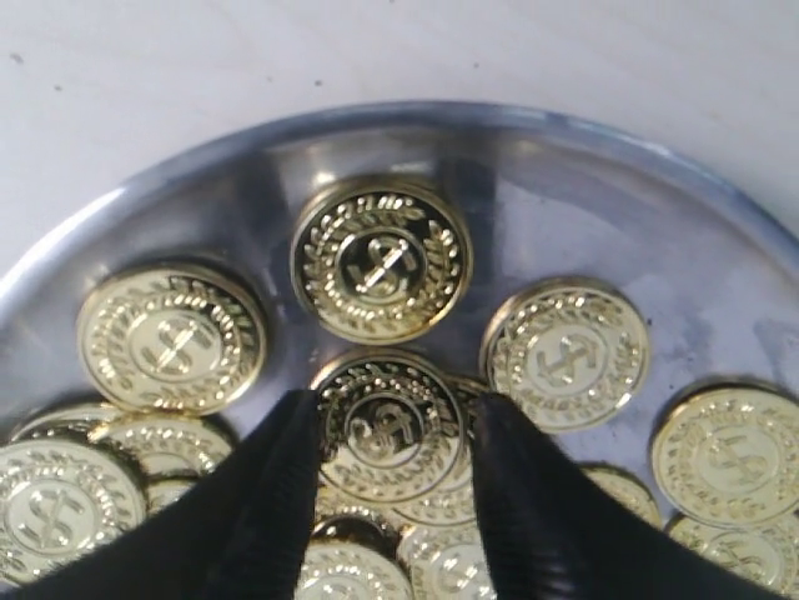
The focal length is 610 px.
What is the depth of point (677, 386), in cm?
13.4
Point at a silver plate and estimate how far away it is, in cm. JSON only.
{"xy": [562, 194], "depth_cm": 11.7}
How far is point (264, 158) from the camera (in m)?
0.110
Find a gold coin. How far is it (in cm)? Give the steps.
Pixel: (381, 255)
Edges: (292, 261), (471, 261)
Apparent span = 471 − 292 = 179 px
True span ≈ 3.5 cm
Depth = focal length × true span / apparent span = 610 × 3.5 / 179 = 11.9 cm
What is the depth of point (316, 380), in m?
0.127
